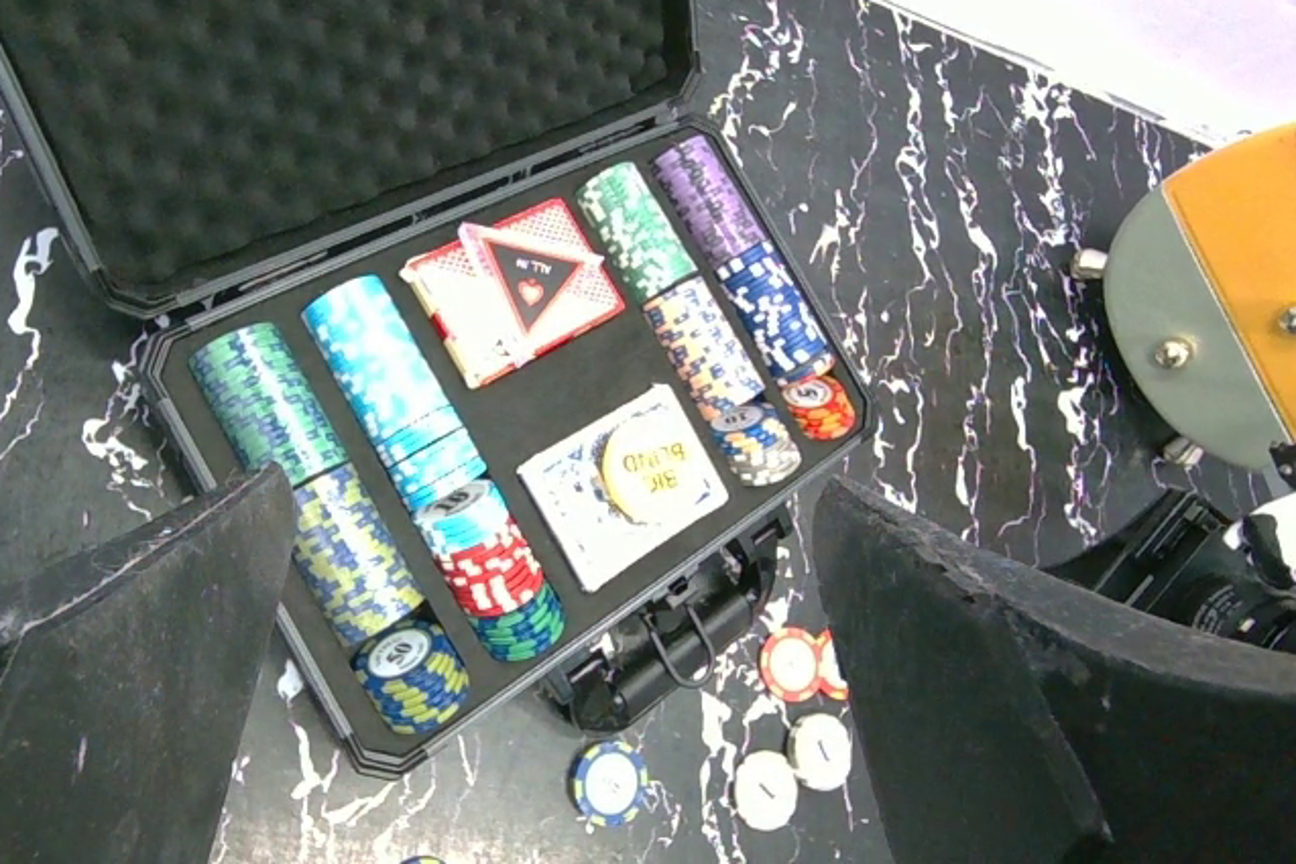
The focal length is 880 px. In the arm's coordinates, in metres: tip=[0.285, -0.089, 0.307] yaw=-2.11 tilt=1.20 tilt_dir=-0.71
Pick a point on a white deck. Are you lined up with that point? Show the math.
White deck: at (576, 509)
Spot straight below the gripper: (330, 578)
Offset right in the image ≈ 0.110 m
Offset up in the image ≈ 0.034 m
Image right, in the arm's axes = (cos(yaw), sin(yaw)) = (cos(-2.11), sin(-2.11)) = (-0.513, -0.858)
Image up, in the arm's axes = (-sin(yaw), cos(yaw)) = (0.858, -0.513)
Move = offset right · image right + offset up · image up = 0.110 · (-0.513, -0.858) + 0.034 · (0.858, -0.513) = (-0.027, -0.112) m
Target = tip + move = (0.285, -0.089) + (-0.027, -0.112) = (0.258, -0.201) m
Length of the move = √((-0.027)² + (-0.112)²) = 0.115 m
Lined up (within 0.02 m)? 0.115 ≥ 0.02, so no
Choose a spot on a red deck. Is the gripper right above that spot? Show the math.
Red deck: at (588, 303)
Spot straight below the gripper: (330, 578)
Offset right in the image ≈ 0.115 m
Offset up in the image ≈ 0.135 m
Image right, in the arm's axes = (cos(yaw), sin(yaw)) = (cos(-2.11), sin(-2.11)) = (-0.513, -0.858)
Image up, in the arm's axes = (-sin(yaw), cos(yaw)) = (0.858, -0.513)
Move = offset right · image right + offset up · image up = 0.115 · (-0.513, -0.858) + 0.135 · (0.858, -0.513) = (0.057, -0.168) m
Target = tip + move = (0.285, -0.089) + (0.057, -0.168) = (0.342, -0.257) m
Length of the move = √(0.057² + (-0.168)²) = 0.177 m
Lined up (within 0.02 m)? 0.177 ≥ 0.02, so no
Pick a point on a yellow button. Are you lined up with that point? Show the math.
Yellow button: at (652, 468)
Spot straight below the gripper: (330, 578)
Offset right in the image ≈ 0.140 m
Offset up in the image ≈ 0.052 m
Image right, in the arm's axes = (cos(yaw), sin(yaw)) = (cos(-2.11), sin(-2.11)) = (-0.513, -0.858)
Image up, in the arm's axes = (-sin(yaw), cos(yaw)) = (0.858, -0.513)
Move = offset right · image right + offset up · image up = 0.140 · (-0.513, -0.858) + 0.052 · (0.858, -0.513) = (-0.027, -0.147) m
Target = tip + move = (0.285, -0.089) + (-0.027, -0.147) = (0.258, -0.236) m
Length of the move = √((-0.027)² + (-0.147)²) = 0.149 m
Lined up (within 0.02 m)? 0.149 ≥ 0.02, so no
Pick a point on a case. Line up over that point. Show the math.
Case: at (326, 53)
Spot straight below the gripper: (330, 578)
Offset right in the image ≈ -0.022 m
Offset up in the image ≈ 0.223 m
Image right, in the arm's axes = (cos(yaw), sin(yaw)) = (cos(-2.11), sin(-2.11)) = (-0.513, -0.858)
Image up, in the arm's axes = (-sin(yaw), cos(yaw)) = (0.858, -0.513)
Move = offset right · image right + offset up · image up = -0.022 · (-0.513, -0.858) + 0.223 · (0.858, -0.513) = (0.203, -0.096) m
Target = tip + move = (0.285, -0.089) + (0.203, -0.096) = (0.488, -0.185) m
Length of the move = √(0.203² + (-0.096)²) = 0.225 m
Lined up to begin with (within 0.02 m)? 0.225 ≥ 0.02, so no
